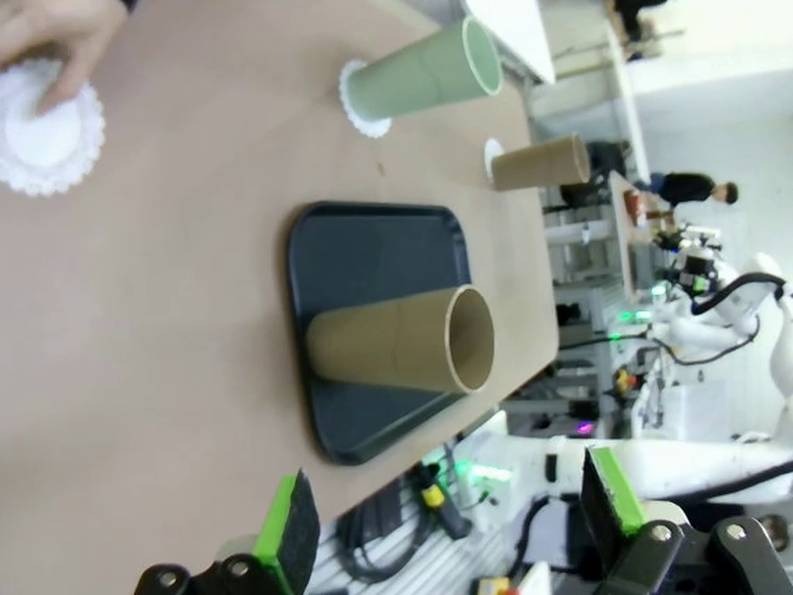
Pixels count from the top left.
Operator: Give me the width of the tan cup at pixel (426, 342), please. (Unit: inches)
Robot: 2.8 in.
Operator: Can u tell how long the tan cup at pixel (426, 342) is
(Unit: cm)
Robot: 16.3 cm.
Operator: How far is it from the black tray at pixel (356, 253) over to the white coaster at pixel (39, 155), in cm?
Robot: 33.3 cm.
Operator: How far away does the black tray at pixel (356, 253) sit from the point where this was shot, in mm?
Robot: 529 mm.
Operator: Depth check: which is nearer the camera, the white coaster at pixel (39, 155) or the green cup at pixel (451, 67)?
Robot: The white coaster.
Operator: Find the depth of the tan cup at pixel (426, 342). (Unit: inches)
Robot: 14.4 in.
